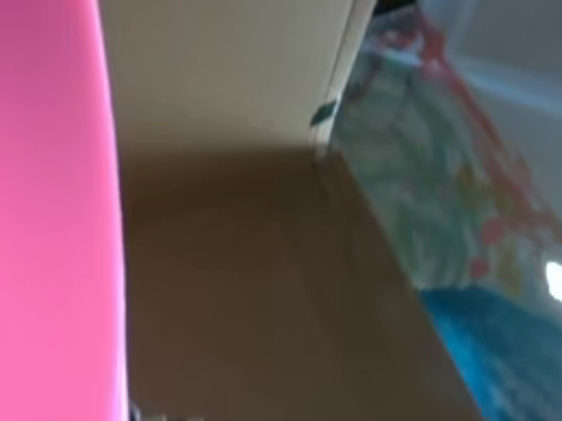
Input: Could you figure out which of the spot at pixel 187,194 and the spot at pixel 398,181 is farther away?
A. the spot at pixel 187,194
B. the spot at pixel 398,181
Output: B. the spot at pixel 398,181
Input: What's the distance to the spot at pixel 244,187 from the camera position?
A. 0.76 m
B. 0.36 m
C. 1.12 m
D. 0.52 m
Output: C. 1.12 m
Input: Which one is closer to the lens, the spot at pixel 482,252 or the spot at pixel 304,155, in this image?
A. the spot at pixel 482,252
B. the spot at pixel 304,155
Output: B. the spot at pixel 304,155
Input: what depth is the spot at pixel 393,194 at
A. 4.45 m
B. 2.92 m
Output: B. 2.92 m
Input: What's the z-distance of the spot at pixel 506,9 from the camera?
A. 4.89 m
B. 2.97 m
Output: B. 2.97 m
Input: Compute the norm of the vector from the spot at pixel 304,155 to the spot at pixel 482,252.
A. 1.89 m
B. 2.89 m
Output: A. 1.89 m
Input: If you stretched a string from the spot at pixel 398,181 straight to the spot at pixel 506,9, how long would it be?
A. 1.66 m
B. 3.61 m
C. 0.76 m
Output: C. 0.76 m
